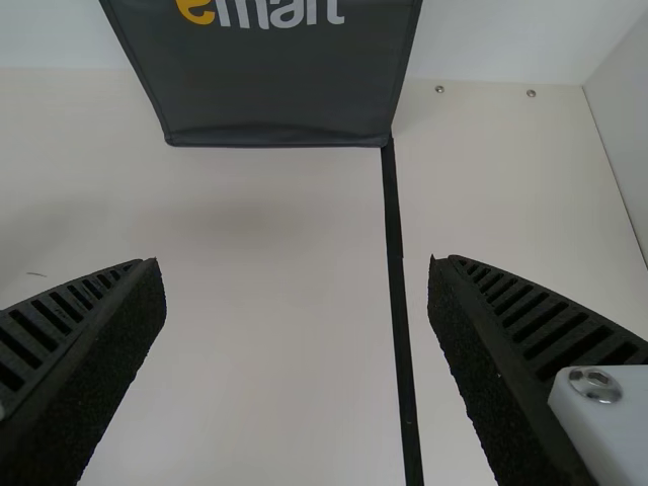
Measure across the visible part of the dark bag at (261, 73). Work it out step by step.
Physical span ≈ 28.9 cm
Endpoints: (137, 73), (404, 73)
Span in the image = 404 - 137 = 267 px
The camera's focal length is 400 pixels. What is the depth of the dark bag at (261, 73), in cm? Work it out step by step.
Distance from the camera = focal length * physical span / span in the image = 400 * 28.9 / 267 = 43.3 cm
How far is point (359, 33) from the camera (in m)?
0.38
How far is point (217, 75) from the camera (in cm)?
41.9
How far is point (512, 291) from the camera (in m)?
0.09
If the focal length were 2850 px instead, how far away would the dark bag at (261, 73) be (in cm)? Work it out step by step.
Distance from the camera = focal length * physical span / span in the image = 2850 * 28.9 / 267 = 308.5 cm
